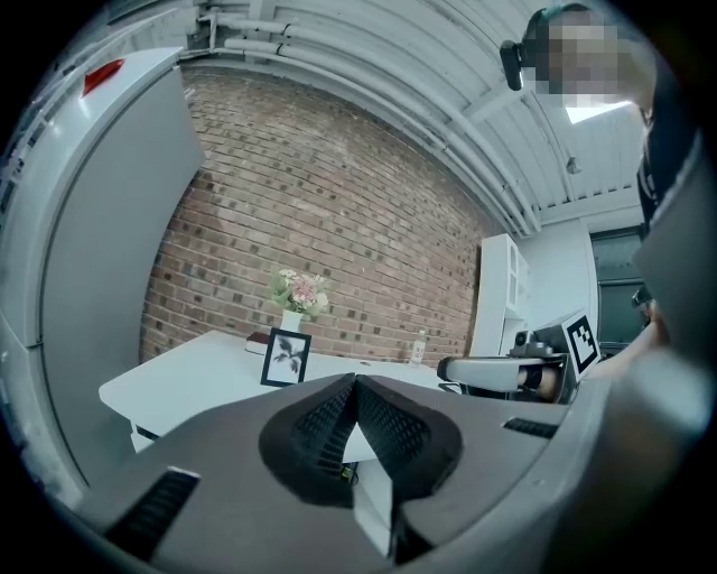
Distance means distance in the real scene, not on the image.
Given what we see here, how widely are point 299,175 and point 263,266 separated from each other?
530 mm

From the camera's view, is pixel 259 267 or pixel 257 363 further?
pixel 259 267

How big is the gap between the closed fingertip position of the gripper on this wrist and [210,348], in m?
0.63

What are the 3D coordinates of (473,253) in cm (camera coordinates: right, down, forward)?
(109.7, -28.8, 142.3)

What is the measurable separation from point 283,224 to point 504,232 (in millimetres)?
2691

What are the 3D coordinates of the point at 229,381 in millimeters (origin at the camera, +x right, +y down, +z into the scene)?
(-318, 241, 321)

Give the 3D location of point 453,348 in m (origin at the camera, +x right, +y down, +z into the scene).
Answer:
(0.776, 0.526, 1.232)

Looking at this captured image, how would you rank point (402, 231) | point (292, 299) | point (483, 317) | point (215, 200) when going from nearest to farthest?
point (292, 299), point (215, 200), point (402, 231), point (483, 317)

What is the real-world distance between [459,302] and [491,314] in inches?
11.26

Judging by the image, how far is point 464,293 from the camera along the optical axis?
4.328ft

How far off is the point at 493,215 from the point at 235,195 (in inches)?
102.84

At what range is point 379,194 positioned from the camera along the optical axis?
100.6cm

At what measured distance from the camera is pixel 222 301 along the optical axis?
2.085 ft

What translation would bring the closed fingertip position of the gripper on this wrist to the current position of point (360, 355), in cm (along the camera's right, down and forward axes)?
(0.2, 34.6, 78.4)

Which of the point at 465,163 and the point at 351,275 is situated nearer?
the point at 351,275

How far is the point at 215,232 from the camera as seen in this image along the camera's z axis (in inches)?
24.77

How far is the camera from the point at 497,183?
1.30 metres

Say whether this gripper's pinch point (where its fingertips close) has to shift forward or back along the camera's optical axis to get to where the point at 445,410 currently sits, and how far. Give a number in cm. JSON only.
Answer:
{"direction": "back", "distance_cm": 5.7}

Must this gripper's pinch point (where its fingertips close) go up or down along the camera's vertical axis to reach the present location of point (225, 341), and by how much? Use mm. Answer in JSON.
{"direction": "down", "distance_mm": 174}

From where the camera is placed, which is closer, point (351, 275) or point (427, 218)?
point (351, 275)

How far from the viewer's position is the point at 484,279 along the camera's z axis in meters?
1.30

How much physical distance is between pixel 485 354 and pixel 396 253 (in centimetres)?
109.1

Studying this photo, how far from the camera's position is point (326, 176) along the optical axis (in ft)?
2.84

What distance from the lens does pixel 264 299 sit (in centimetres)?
71.7

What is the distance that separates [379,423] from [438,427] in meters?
0.04

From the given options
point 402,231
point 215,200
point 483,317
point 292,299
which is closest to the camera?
point 292,299

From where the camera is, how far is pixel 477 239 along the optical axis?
58.49 inches
